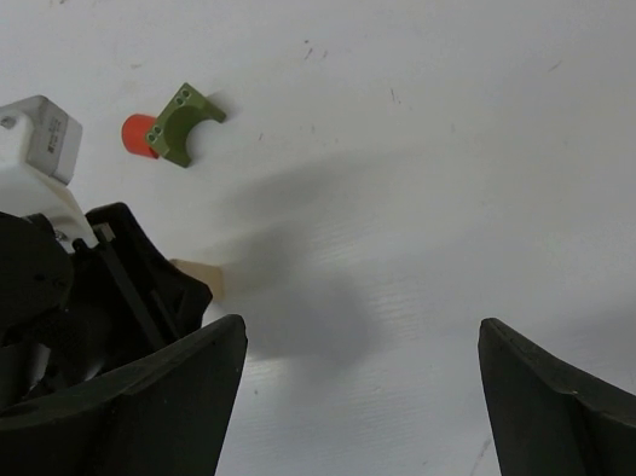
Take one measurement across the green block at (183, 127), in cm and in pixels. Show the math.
Real size ≈ 5.9 cm
Edges: (161, 156), (206, 99)
Size in the image = √((206 − 161)² + (156 − 99)²) = 73 px
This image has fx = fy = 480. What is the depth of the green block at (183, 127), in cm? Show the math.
Depth = focal length × real size ÷ size in the image = 480 × 5.9 ÷ 73 = 38.8 cm
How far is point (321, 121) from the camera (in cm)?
38.8
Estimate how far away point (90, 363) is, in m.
0.231
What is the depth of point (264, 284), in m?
0.384
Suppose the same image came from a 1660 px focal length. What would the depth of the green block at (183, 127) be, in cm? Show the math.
Depth = focal length × real size ÷ size in the image = 1660 × 5.9 ÷ 73 = 134.2 cm
